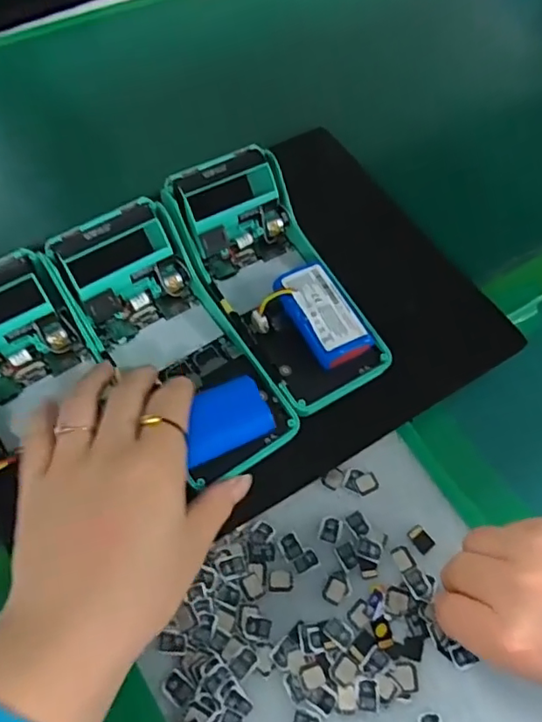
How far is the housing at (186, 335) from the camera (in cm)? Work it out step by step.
Opposite edges: (93, 218), (251, 467)
Physical span ≈ 17.5 cm
Apparent span = √((251 - 93)² + (467 - 218)²) = 295 px
Focal length ≈ 550 px
Distance = focal length × physical span / apparent span = 550 × 17.5 / 295 = 32.6 cm
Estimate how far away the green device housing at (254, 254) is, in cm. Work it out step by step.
Opposite edges: (204, 162), (343, 396)
Physical span ≈ 16.8 cm
Apparent span = √((343 - 204)² + (396 - 162)²) = 272 px
Distance = focal length × physical span / apparent span = 550 × 16.8 / 272 = 34.0 cm
